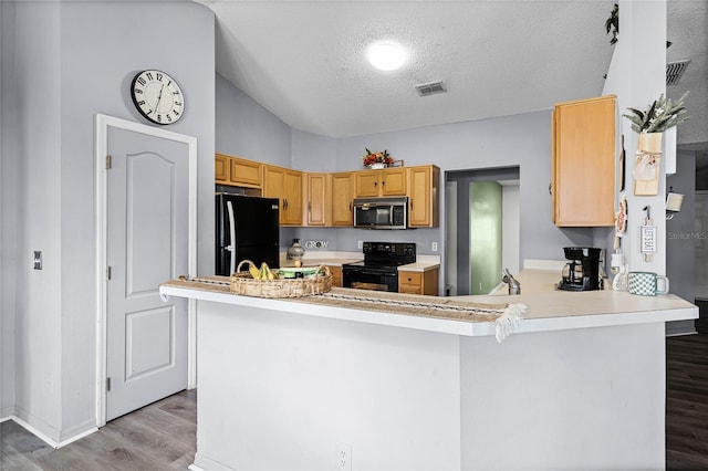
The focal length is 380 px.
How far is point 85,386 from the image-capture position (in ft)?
7.87

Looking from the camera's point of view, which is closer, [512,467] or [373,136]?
[512,467]

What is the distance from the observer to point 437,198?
15.6 ft

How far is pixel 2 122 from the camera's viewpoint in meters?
2.62

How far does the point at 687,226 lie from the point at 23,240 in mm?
7052

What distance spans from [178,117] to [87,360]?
71.0 inches

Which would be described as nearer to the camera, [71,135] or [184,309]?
[71,135]

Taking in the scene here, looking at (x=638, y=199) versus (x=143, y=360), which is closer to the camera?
(x=638, y=199)

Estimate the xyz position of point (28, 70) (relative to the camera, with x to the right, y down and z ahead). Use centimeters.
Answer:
(-215, -109, 249)

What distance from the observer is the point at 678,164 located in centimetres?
490

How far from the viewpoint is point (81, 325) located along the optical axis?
238 cm

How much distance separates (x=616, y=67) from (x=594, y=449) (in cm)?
235

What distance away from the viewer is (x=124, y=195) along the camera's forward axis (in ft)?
8.46

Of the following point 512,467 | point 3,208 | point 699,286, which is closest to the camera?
point 512,467

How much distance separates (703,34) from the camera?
107 inches

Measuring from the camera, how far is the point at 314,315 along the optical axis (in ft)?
4.92

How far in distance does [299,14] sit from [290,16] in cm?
8

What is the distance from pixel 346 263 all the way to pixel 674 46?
3.65 metres

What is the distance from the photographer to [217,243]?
11.1 ft

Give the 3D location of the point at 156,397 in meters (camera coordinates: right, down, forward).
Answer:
(-1.45, 1.19, 2.78)

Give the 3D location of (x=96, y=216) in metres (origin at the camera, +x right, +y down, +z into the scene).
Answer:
(-1.65, -0.12, 2.43)

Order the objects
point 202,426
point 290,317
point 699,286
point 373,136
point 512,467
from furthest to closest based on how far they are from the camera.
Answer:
point 699,286 > point 373,136 > point 202,426 > point 290,317 > point 512,467

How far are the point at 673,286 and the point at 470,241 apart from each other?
269 centimetres
